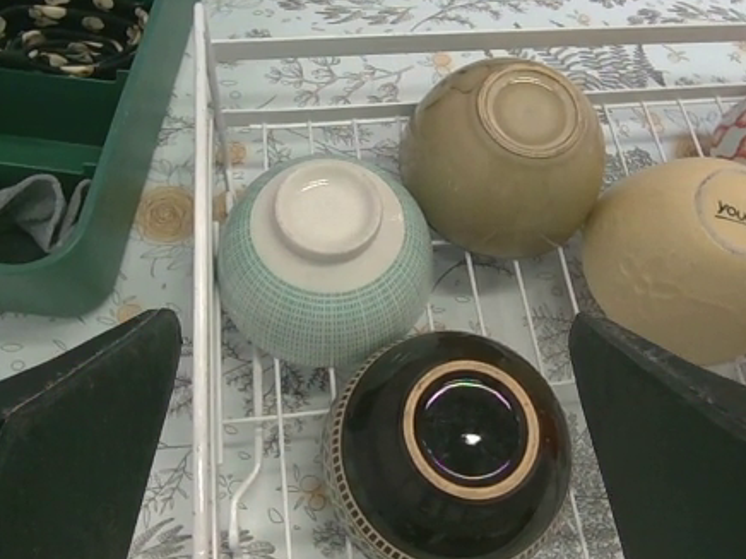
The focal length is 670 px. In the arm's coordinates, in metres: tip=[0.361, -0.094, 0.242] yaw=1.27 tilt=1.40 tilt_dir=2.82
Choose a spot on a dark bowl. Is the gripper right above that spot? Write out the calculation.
Dark bowl: at (445, 445)
Spot straight below the gripper: (332, 466)
Offset right in the picture ≈ 0.041 m
Offset up in the picture ≈ 0.002 m
Picture right, in the arm's axes = (cos(yaw), sin(yaw)) = (cos(1.27), sin(1.27)) = (0.296, 0.955)
Picture up, in the arm's axes = (-sin(yaw), cos(yaw)) = (-0.955, 0.296)
Move = offset right * picture right + offset up * picture up = 0.041 * (0.296, 0.955) + 0.002 * (-0.955, 0.296) = (0.010, 0.040) m
Target = tip + move = (0.361, -0.094) + (0.010, 0.040) = (0.371, -0.054) m
Distance to move = sqrt(0.010^2 + 0.040^2) = 0.041 m
Lined up (within 0.02 m)? 0.041 >= 0.02, so no
